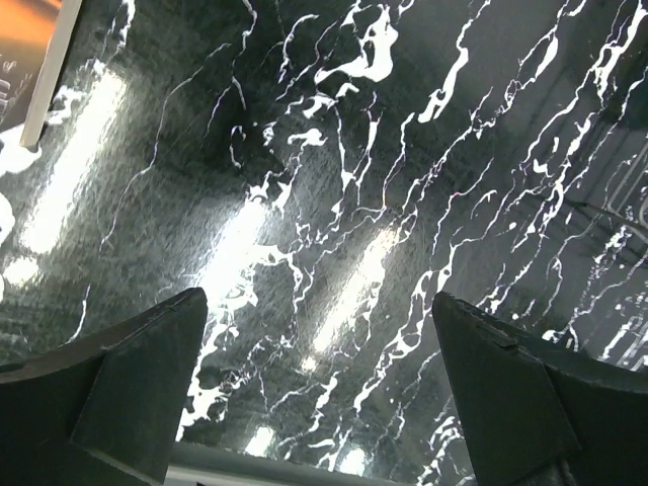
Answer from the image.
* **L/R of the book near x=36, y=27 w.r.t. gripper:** left
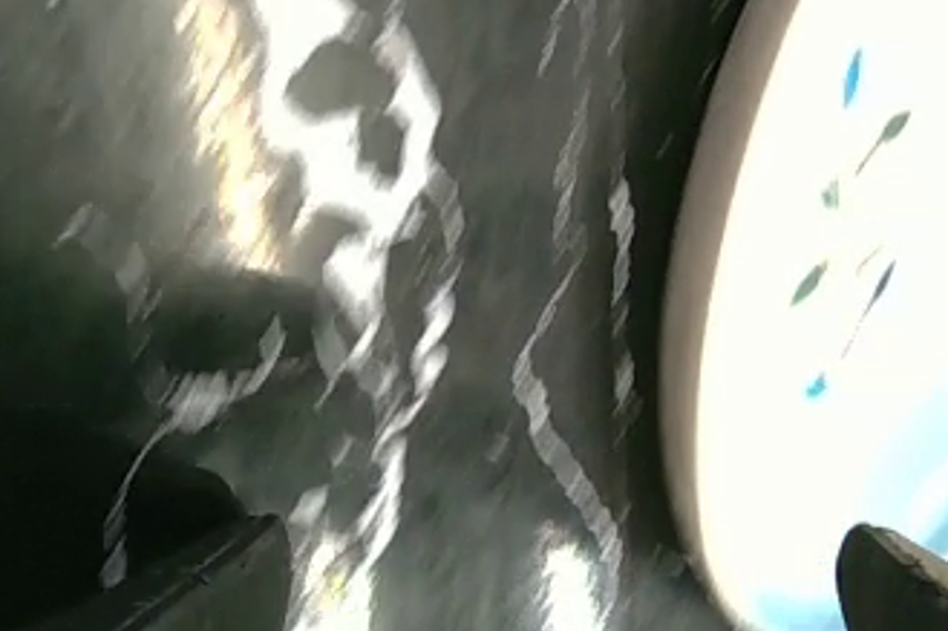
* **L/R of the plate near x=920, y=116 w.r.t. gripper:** right
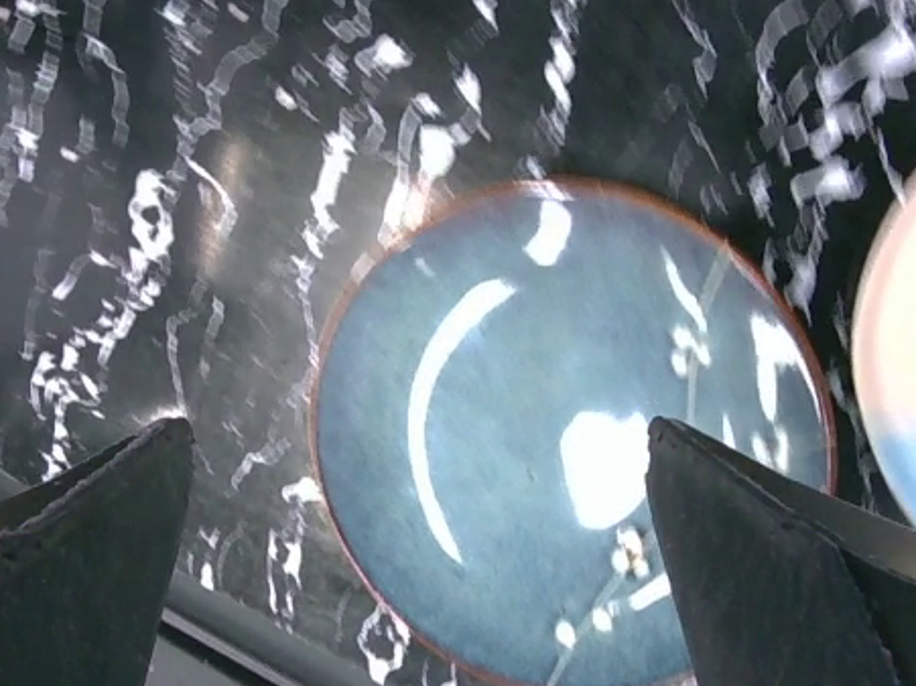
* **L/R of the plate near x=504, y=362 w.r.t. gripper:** right
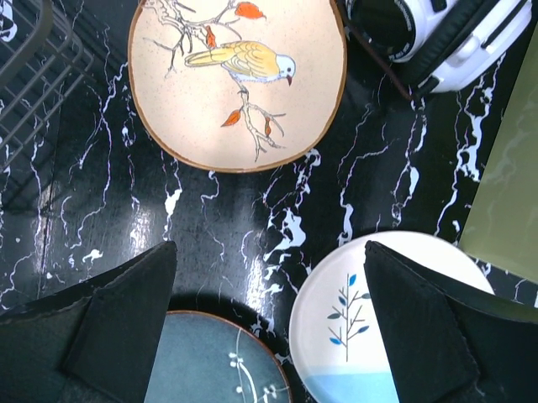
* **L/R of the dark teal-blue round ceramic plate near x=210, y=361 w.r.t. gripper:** left
